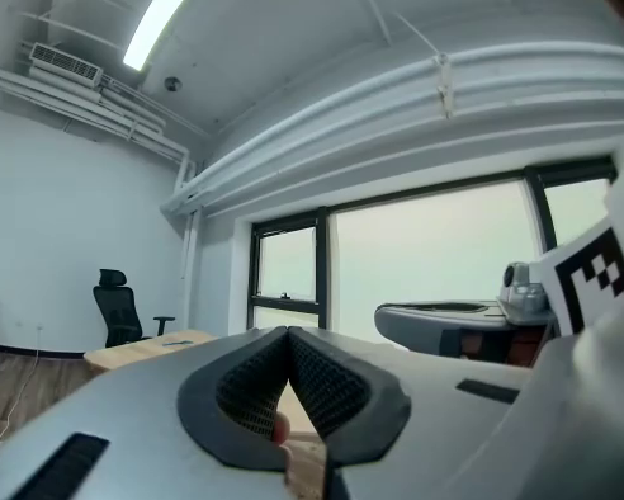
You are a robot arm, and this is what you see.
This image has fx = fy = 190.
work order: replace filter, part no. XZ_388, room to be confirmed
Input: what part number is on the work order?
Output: the part number is XZ_388.
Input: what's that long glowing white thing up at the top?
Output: it's a ceiling strip light.
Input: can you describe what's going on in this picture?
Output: it's a wide-angle view of a room with pale walls, big dark-framed windows and pipes running along the top of the walls. a gripper with textured jaws fills the foreground, and there's an office chair over on the left near a light wooden surface. a lit strip light hangs overhead.
Input: distance from camera to the point at (175, 122) in centimeters? A rough figure will do. Spell it out.
Output: One hundred eighty-nine centimetres
Input: Is it the point at (187, 216) or the point at (208, 317) that's farther from the camera?
Output: The point at (187, 216)
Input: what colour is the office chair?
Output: black
Input: What's the distance to the point @ (147, 350) from the camera position in centimeters? A rough figure will do. Spell it out.
Output: Sixty-six centimetres
